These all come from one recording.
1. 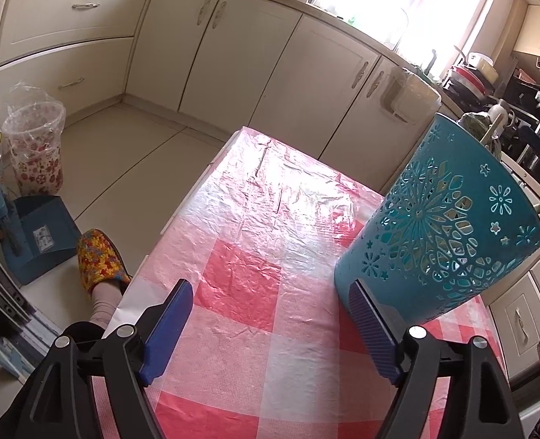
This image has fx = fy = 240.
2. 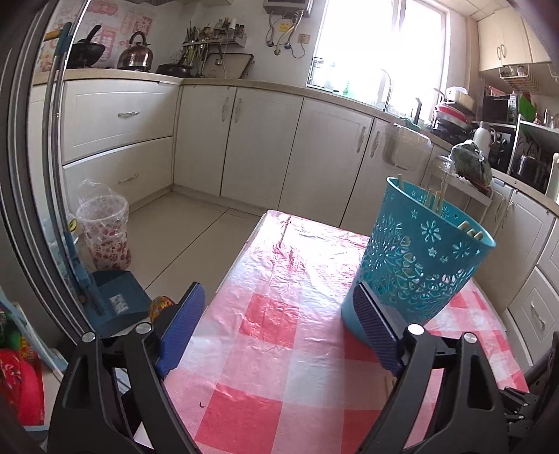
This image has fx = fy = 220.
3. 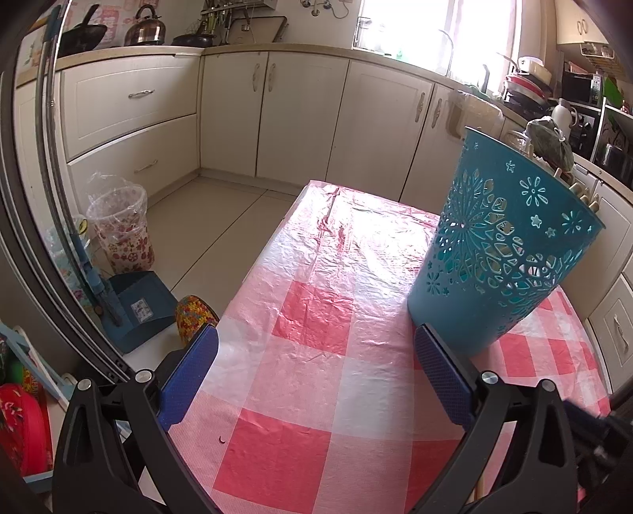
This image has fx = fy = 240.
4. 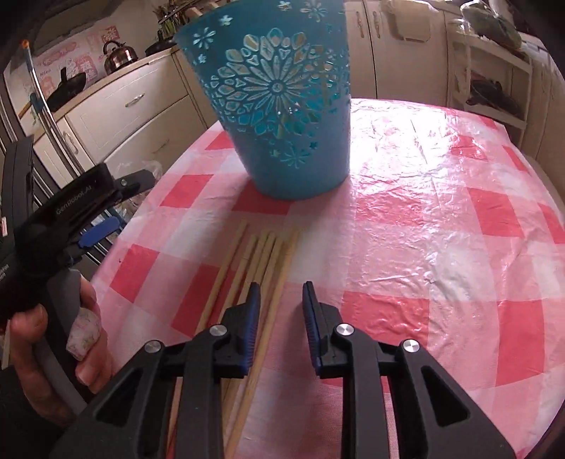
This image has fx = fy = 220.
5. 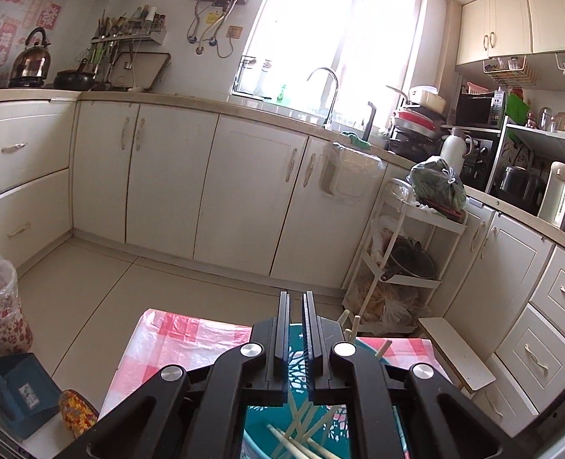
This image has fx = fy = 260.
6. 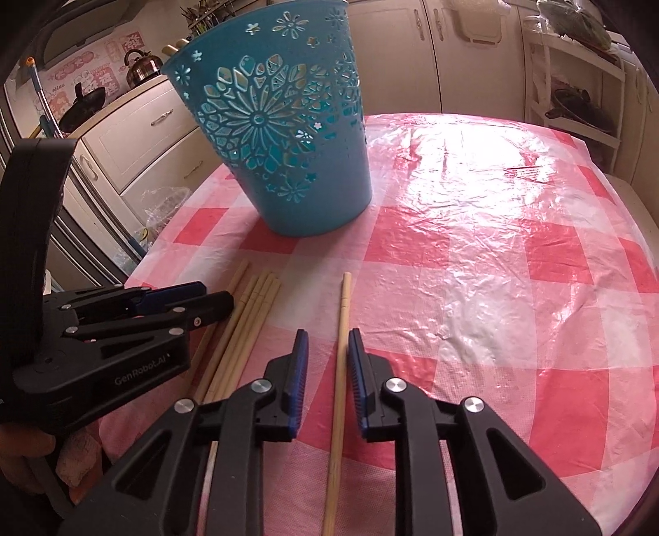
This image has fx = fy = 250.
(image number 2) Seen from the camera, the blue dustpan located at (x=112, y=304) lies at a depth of 54.1 cm.
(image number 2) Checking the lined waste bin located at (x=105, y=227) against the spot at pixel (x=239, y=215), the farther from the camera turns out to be the spot at pixel (x=239, y=215).
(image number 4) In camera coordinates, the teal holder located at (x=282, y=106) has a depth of 11.5 cm.
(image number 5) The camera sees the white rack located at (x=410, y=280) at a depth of 95.8 cm.
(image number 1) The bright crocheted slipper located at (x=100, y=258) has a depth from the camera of 41.6 cm.
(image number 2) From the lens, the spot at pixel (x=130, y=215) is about 102.5 cm away.
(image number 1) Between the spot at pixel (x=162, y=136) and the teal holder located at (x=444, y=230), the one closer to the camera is the teal holder located at (x=444, y=230).
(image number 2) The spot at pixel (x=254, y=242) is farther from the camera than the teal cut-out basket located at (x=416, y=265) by 16.9 cm.
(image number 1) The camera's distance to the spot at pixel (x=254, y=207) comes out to 22.1 cm.
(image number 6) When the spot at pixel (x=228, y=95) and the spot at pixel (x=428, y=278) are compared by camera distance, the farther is the spot at pixel (x=428, y=278).
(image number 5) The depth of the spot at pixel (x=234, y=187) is 104.6 cm.
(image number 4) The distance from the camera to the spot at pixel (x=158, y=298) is 15.1 cm.
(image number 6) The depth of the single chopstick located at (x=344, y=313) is 14.0 cm.
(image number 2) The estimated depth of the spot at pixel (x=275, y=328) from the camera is 20.0 cm.
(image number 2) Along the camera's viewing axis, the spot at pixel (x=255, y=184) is 122.3 cm out.
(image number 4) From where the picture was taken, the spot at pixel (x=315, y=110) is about 12.1 cm away.
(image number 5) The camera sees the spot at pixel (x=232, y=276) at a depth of 121.5 cm.
